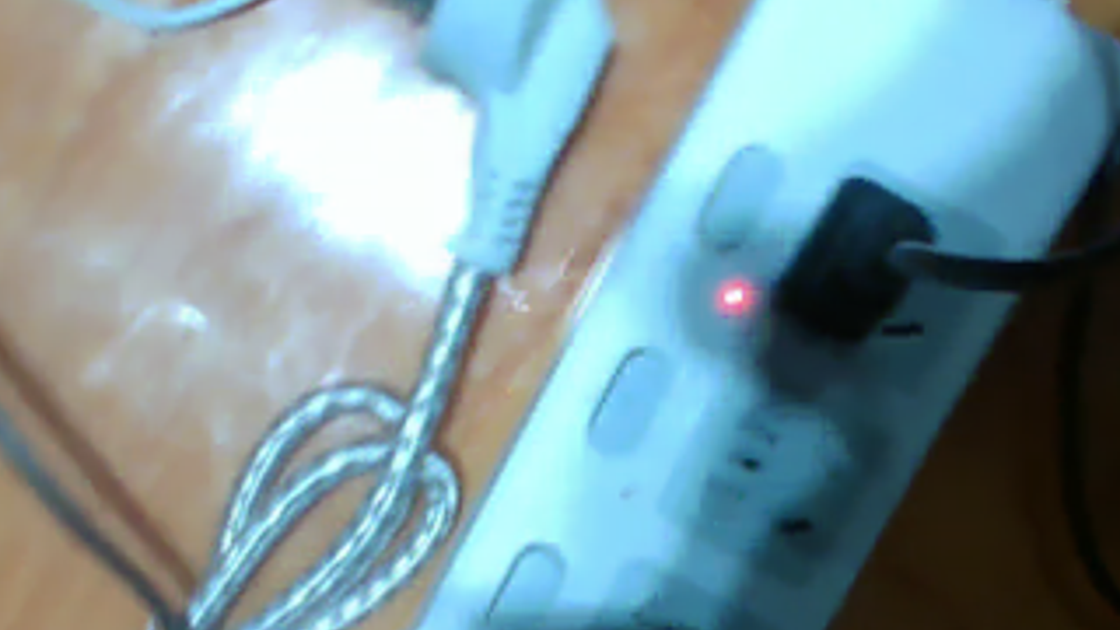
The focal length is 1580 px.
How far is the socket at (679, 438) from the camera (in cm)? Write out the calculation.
True span ≈ 6.8 cm
Endpoints: (555, 369), (869, 546)
Span in pixels = √((869 - 555)² + (546 - 369)²) = 360 px
Depth = focal length × true span / span in pixels = 1580 × 6.8 / 360 = 29.8 cm
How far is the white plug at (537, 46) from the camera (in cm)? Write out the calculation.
True span ≈ 3.3 cm
Endpoints: (443, 78), (609, 23)
Span in pixels = √((609 - 443)² + (78 - 23)²) = 175 px
Depth = focal length × true span / span in pixels = 1580 × 3.3 / 175 = 29.8 cm
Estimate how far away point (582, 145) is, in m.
0.321
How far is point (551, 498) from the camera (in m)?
0.299
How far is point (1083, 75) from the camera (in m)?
0.289
